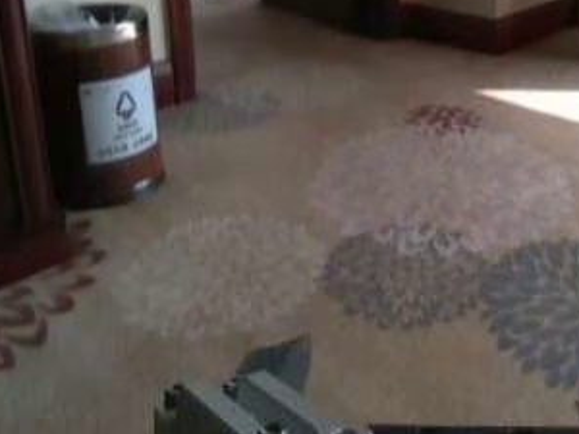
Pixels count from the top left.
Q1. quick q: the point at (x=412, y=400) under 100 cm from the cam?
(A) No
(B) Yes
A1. (B) Yes

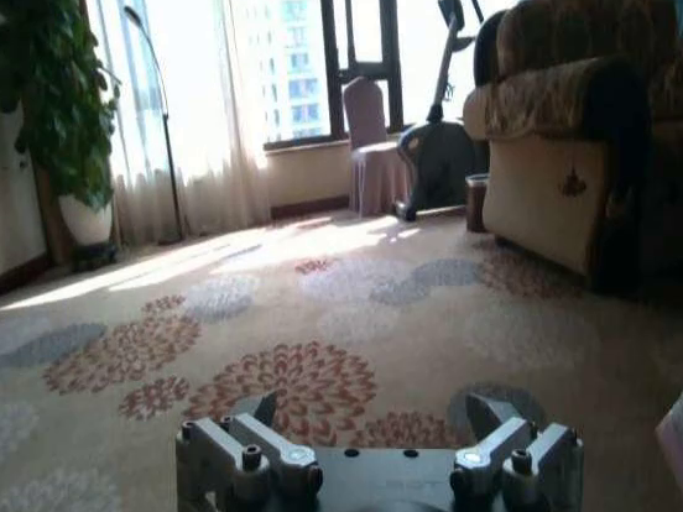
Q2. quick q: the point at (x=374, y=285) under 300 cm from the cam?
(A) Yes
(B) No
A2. (A) Yes

